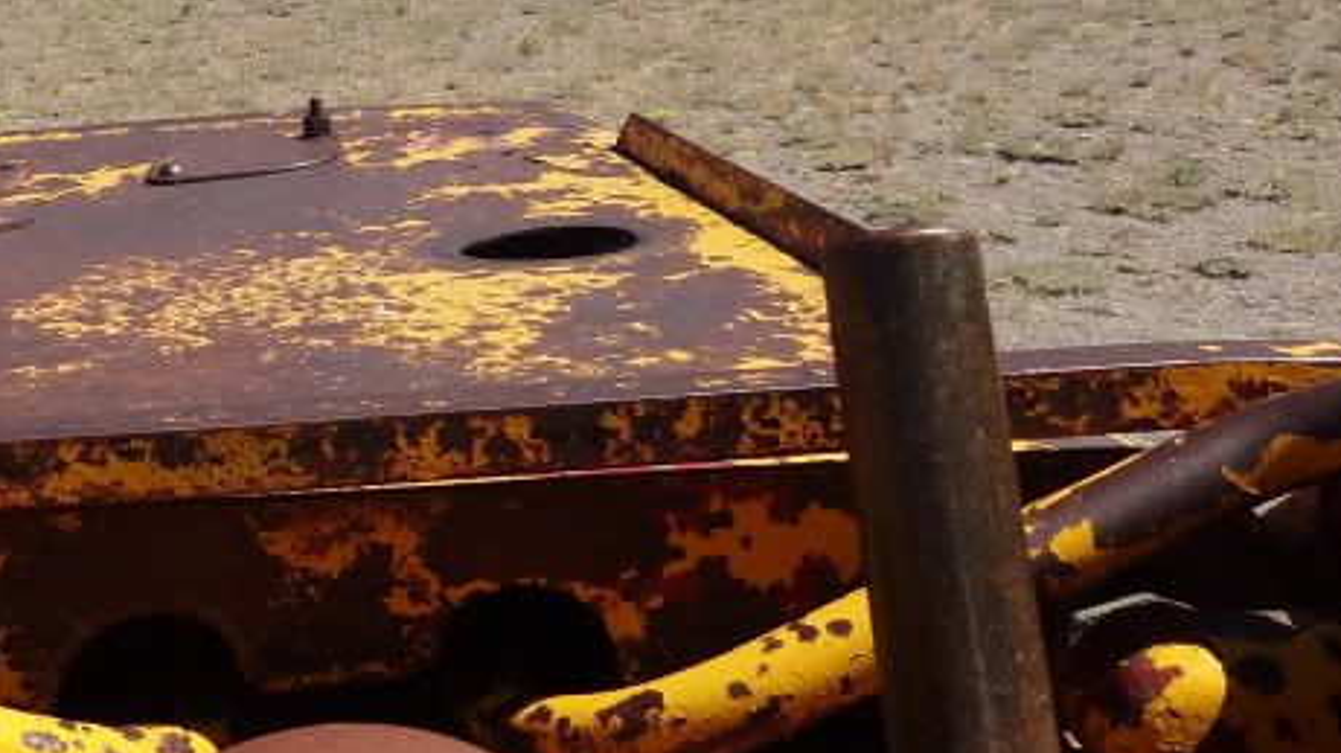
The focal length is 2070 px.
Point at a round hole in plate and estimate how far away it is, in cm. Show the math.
Location: (554, 242)
Endpoints: (461, 248), (641, 236)
Size in pixels = sqrt((641 - 461)**2 + (248 - 236)**2) = 180 px
True size ~ 15.0 cm
Distance from the camera = focal length * true size / size in pixels = 2070 * 15.0 / 180 = 172.5 cm
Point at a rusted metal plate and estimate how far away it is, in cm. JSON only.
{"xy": [263, 329], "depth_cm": 145.9}
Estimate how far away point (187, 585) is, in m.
1.183
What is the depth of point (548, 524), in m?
1.193
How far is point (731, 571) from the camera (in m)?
1.197
